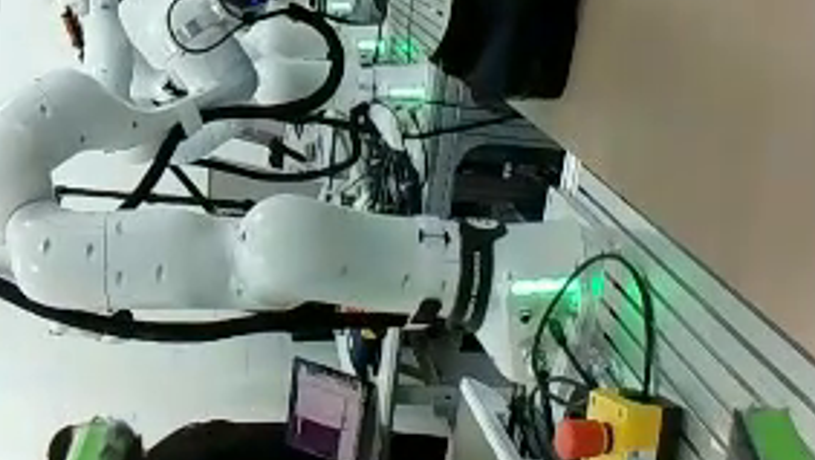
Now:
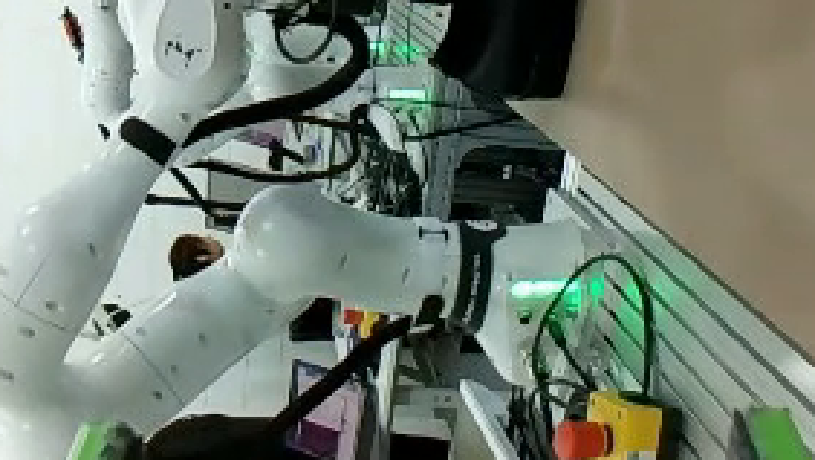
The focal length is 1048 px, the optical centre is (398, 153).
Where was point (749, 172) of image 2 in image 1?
[749, 171]
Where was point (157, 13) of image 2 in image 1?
[161, 12]
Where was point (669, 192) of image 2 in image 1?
[669, 191]
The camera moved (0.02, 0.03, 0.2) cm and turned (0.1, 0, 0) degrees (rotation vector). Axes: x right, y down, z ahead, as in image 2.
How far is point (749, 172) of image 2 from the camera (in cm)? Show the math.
In image 1: (749, 171)
Lens distortion: too large to triangulate
Depth ≈ 54.4 cm
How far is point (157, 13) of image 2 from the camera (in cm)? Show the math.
In image 1: (161, 12)
Lens distortion: small
Corrected for the turn = (161, 12) rotated by (-0.1, 0, 0) degrees = (161, 14)
Disparity in x = 161 - 157 = 4 px, too small to triangulate
Depth ≈ 86.8 cm
